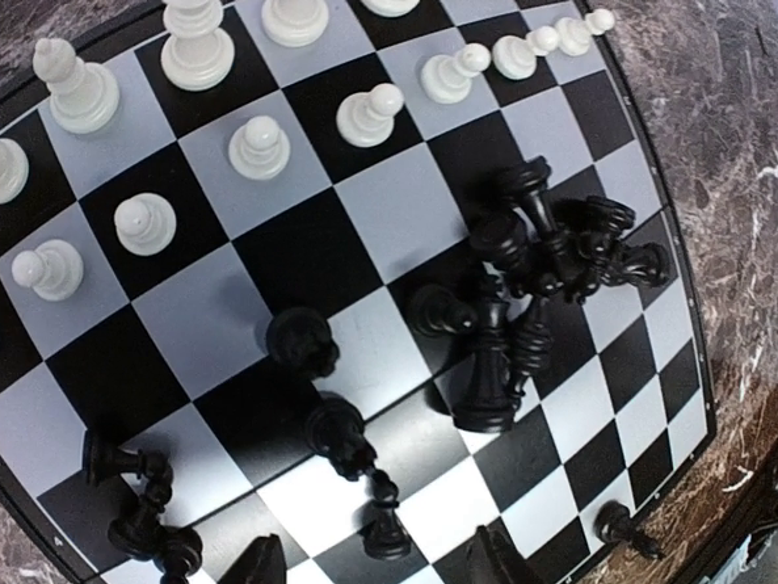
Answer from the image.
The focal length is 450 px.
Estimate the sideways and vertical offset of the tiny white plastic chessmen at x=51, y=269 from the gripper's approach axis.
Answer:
80 mm left; 60 mm up
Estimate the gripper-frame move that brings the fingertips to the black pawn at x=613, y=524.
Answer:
105 mm right; 63 mm down; 51 mm forward
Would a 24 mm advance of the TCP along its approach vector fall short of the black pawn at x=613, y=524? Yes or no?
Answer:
Yes
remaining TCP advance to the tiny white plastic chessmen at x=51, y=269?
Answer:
Approximately 25 mm
